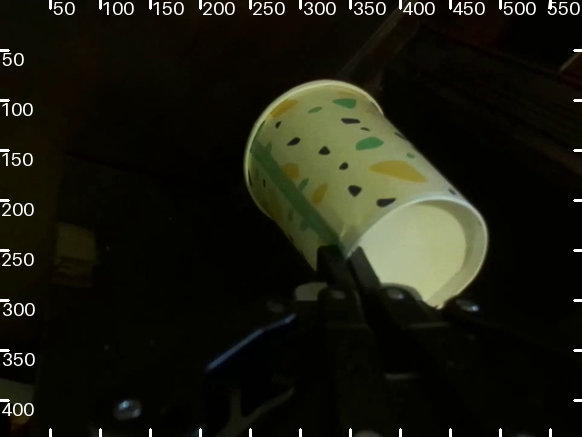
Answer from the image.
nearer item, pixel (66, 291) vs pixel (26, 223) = pixel (66, 291)
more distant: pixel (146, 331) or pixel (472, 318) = pixel (146, 331)
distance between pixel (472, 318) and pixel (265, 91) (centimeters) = 26
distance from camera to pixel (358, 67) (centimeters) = 34
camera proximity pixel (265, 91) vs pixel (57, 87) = pixel (57, 87)
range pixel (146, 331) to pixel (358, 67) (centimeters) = 25
